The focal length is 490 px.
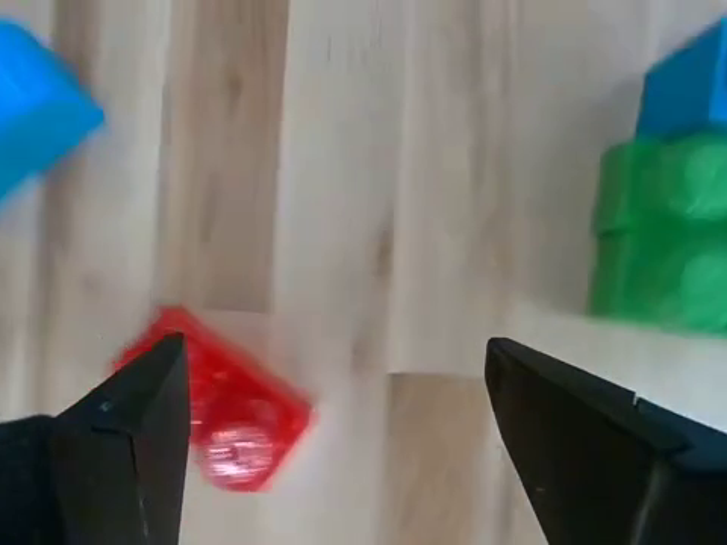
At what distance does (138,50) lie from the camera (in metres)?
0.178

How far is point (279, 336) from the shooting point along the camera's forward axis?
0.179 meters

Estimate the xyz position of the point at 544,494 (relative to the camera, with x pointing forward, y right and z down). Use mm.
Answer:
(86, 31, 38)

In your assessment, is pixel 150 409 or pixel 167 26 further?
pixel 167 26

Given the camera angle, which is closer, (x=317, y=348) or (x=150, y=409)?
(x=150, y=409)

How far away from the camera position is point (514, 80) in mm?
187

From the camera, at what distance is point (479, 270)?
18.4 cm

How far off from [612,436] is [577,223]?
0.134 metres

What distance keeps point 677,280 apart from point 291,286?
0.124m

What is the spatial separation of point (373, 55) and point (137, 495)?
0.168 m

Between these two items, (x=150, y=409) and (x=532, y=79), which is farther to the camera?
(x=532, y=79)

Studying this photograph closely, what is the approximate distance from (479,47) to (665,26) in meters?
0.071

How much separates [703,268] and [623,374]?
0.053m

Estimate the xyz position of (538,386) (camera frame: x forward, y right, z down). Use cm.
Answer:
(8.6, 3.0, 2.0)

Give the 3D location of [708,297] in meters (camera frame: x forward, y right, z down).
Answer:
(0.150, 0.101, 0.007)

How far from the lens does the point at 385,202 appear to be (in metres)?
0.183

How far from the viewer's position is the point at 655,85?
182mm

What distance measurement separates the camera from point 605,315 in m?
0.180

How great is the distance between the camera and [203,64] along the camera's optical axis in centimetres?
18.0

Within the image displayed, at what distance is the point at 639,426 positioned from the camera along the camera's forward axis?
0.066 m

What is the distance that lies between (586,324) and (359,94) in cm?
12.0
